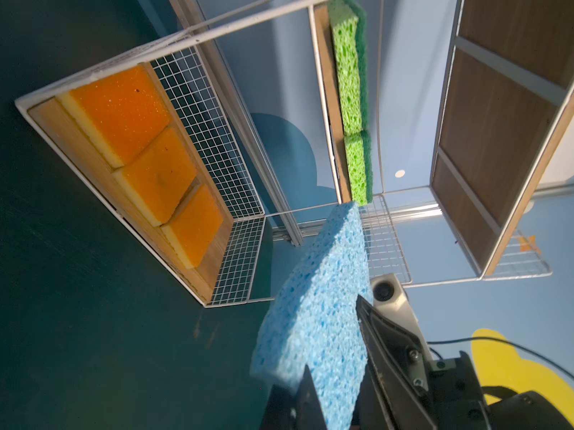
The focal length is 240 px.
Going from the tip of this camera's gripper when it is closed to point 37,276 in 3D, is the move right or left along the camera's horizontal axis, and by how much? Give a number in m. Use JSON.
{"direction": "left", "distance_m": 0.198}

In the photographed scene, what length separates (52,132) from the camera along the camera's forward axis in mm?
207

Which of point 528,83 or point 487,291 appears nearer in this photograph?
point 528,83

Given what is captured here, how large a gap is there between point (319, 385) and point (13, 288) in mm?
228

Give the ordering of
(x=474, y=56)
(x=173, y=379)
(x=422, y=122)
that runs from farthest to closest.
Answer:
1. (x=422, y=122)
2. (x=173, y=379)
3. (x=474, y=56)

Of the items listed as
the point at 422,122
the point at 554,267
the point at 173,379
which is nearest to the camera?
the point at 173,379

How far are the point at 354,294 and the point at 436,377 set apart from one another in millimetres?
83

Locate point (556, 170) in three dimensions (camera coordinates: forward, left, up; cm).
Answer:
(62.0, -71.0, 10.9)

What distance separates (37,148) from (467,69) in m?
0.447

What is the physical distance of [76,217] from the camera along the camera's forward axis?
0.735 ft

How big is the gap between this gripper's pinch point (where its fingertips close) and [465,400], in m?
0.123

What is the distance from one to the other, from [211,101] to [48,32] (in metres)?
0.211

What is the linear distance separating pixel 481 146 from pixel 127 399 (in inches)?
18.44

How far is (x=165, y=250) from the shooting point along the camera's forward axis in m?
0.307

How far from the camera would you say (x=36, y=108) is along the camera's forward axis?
0.646ft

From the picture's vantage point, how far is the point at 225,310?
1.448 feet

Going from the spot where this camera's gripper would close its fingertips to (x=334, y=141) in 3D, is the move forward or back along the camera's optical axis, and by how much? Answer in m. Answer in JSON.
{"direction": "forward", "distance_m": 0.107}

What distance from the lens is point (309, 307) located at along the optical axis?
91 millimetres

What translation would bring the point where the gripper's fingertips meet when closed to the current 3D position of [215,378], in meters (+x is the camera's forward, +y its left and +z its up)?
(0.292, 0.119, -0.195)

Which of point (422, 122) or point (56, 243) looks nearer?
point (56, 243)

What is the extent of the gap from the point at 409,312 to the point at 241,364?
0.386m

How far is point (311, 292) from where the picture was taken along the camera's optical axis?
9.4 centimetres

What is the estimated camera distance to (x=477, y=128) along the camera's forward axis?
0.287 metres

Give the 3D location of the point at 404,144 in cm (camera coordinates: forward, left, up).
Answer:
(55.7, -27.3, 15.2)

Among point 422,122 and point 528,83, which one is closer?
point 528,83

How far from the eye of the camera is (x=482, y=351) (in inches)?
21.62

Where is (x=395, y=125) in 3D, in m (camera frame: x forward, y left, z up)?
(0.520, -0.233, 0.178)
